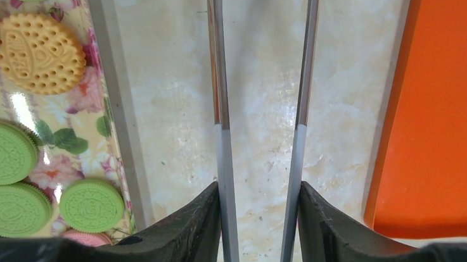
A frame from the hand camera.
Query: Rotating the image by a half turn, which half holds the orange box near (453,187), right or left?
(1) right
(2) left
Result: (2) left
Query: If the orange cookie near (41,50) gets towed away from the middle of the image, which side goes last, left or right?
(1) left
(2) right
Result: (2) right
